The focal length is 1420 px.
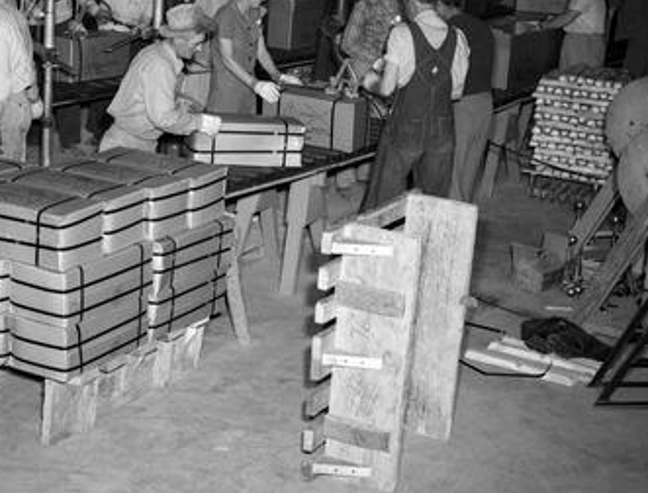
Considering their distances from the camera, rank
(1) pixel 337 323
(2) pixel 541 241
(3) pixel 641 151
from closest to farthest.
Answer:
(1) pixel 337 323, (3) pixel 641 151, (2) pixel 541 241

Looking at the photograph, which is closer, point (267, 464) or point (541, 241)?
point (267, 464)

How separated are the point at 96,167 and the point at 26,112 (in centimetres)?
171

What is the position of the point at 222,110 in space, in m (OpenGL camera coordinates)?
(-0.81, 1.09, -11.26)

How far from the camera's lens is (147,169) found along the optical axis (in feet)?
27.4

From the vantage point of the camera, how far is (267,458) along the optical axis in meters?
7.94

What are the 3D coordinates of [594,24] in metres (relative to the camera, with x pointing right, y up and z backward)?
(2.73, 2.25, -14.44)

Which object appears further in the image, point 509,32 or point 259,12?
point 509,32

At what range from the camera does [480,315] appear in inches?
420

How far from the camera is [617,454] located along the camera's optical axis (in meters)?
8.47

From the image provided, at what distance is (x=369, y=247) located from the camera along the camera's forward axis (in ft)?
24.3

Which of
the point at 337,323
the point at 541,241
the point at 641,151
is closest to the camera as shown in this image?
the point at 337,323

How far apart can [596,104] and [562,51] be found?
1.61m

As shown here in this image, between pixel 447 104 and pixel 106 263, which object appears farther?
pixel 447 104

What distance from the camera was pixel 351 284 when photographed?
7.48m

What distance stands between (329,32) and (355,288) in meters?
5.88

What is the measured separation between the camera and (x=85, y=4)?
12755mm

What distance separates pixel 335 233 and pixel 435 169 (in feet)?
10.3

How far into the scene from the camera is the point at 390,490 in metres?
7.72

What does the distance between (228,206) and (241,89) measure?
104cm

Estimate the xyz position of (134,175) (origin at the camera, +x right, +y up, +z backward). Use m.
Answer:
(-1.09, 0.41, -8.10)

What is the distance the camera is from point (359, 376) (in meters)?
7.60

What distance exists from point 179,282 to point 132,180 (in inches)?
26.8
